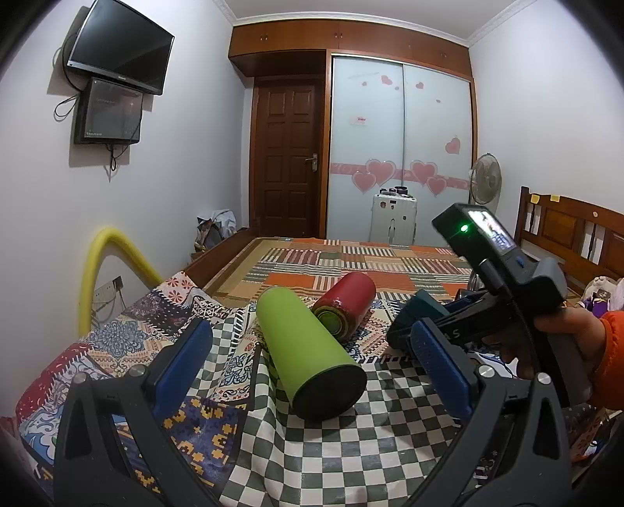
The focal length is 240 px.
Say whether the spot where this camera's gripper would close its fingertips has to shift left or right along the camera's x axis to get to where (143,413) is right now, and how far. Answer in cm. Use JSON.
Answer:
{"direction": "left", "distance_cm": 4.8}

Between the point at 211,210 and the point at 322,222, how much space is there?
1046mm

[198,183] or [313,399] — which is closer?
[313,399]

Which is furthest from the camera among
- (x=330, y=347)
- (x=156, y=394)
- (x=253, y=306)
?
(x=253, y=306)

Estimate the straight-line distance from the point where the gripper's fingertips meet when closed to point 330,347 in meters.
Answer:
0.070

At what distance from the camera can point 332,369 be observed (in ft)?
0.509

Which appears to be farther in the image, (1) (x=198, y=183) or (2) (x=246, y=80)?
(2) (x=246, y=80)

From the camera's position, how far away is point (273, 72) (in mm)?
2231

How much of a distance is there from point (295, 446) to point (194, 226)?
6.219 ft

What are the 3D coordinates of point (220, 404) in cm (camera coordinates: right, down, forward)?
(-7.6, 12.7, 15.8)

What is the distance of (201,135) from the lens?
1.662m

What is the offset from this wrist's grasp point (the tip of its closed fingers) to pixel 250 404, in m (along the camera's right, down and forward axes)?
(-0.050, 0.091, 0.033)

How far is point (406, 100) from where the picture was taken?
5.965ft

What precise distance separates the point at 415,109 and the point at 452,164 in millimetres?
639

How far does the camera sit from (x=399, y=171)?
6.691ft

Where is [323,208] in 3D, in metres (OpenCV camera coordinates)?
(0.099, -0.398, 2.190)

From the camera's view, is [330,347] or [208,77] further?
[208,77]

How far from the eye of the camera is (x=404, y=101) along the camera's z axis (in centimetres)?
182.3

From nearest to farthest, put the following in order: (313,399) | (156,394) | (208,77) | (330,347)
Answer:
(156,394)
(313,399)
(330,347)
(208,77)

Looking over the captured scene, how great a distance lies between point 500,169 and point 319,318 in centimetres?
210.3

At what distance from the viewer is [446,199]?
2.060 m

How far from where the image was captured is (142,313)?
1.382 ft

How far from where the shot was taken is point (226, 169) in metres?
2.294

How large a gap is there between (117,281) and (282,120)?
239.9cm

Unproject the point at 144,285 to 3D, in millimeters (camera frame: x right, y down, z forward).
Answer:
(-986, 202, 1145)

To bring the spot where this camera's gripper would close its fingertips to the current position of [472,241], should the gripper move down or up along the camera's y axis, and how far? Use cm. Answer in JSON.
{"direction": "up", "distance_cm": 4.2}

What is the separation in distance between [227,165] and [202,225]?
87.3cm
